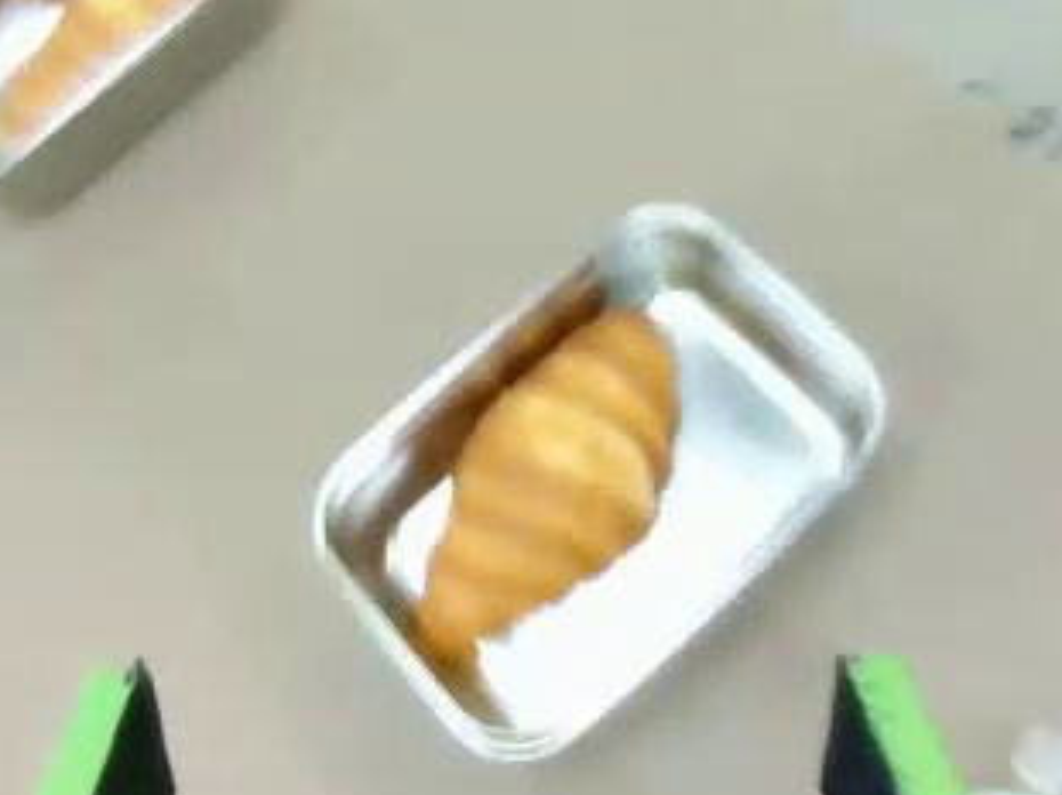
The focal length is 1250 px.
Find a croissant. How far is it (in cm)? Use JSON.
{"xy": [563, 467], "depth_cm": 43.0}
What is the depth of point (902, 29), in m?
1.477
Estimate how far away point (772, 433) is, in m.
0.455
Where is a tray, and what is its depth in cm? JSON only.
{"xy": [786, 406], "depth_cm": 45.8}
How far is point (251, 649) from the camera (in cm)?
48.0
